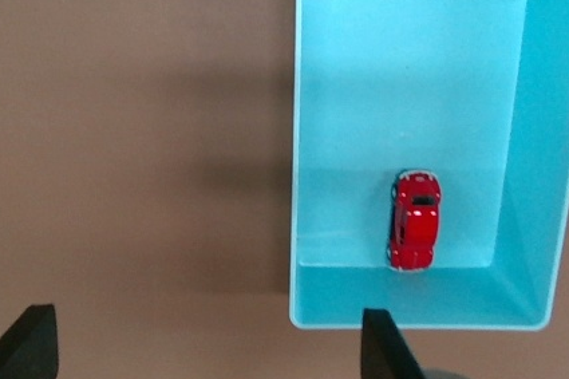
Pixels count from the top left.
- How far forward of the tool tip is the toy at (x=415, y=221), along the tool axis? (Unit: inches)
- About 13.8 in.
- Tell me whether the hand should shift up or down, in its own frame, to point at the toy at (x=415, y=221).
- Down.
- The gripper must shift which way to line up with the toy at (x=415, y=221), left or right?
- Right.
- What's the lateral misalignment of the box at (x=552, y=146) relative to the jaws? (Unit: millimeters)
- 288 mm right.
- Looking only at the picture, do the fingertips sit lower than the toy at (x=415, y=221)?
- Yes.
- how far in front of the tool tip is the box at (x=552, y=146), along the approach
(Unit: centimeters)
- About 30.1 cm.
